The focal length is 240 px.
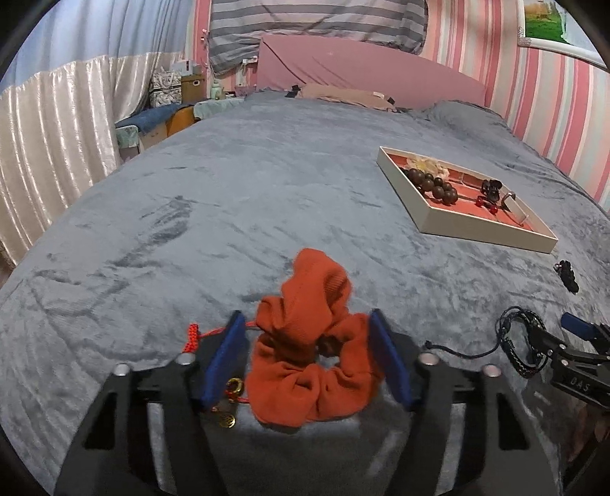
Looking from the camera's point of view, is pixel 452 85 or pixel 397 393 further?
pixel 452 85

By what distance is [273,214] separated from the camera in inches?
9.86

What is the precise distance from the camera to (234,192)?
28.1 centimetres

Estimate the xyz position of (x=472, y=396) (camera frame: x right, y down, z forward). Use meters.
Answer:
(0.058, 0.051, 0.054)

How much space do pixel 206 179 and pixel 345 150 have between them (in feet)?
0.98

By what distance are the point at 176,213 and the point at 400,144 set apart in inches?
23.58

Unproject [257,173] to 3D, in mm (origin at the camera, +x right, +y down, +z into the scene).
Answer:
(-73, -114, 330)

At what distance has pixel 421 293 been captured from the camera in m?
0.18

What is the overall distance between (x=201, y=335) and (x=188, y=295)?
0.126 ft

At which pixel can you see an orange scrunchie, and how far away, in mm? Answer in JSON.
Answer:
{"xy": [313, 355], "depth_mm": 110}

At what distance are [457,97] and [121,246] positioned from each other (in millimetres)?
2298

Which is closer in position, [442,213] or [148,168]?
[442,213]

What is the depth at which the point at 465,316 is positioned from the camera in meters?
0.16

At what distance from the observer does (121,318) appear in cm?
13.4

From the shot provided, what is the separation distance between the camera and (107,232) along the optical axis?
0.20m

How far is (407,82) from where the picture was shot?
140.0 centimetres

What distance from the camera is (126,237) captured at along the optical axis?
0.20 meters
